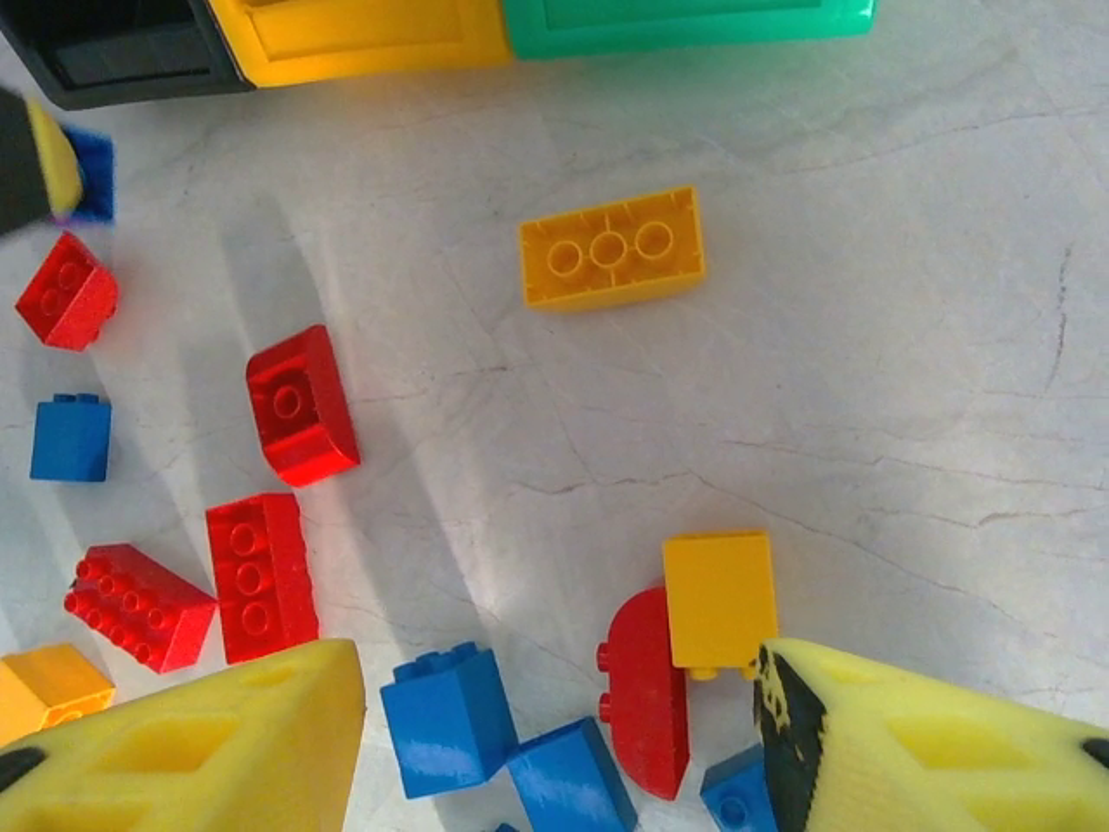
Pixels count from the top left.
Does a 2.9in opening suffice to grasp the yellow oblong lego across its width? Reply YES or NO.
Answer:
YES
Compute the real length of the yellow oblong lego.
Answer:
2.5in
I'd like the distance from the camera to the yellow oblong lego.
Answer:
9.5in
